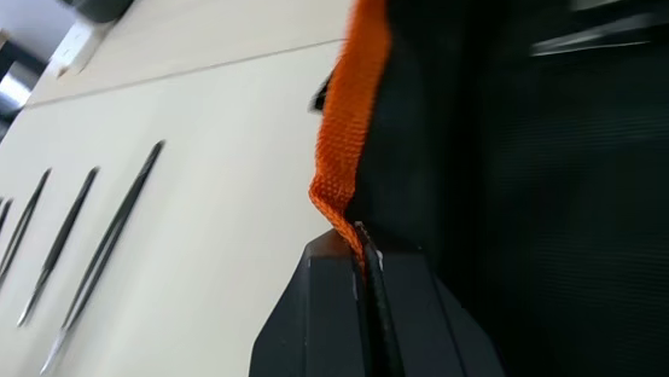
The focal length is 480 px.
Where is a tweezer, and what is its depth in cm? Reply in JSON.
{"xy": [111, 235], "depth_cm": 26.1}
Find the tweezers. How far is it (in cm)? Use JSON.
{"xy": [25, 216], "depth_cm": 37.7}
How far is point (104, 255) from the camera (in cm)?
25.4
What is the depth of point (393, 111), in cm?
11.2
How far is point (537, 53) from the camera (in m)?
0.129
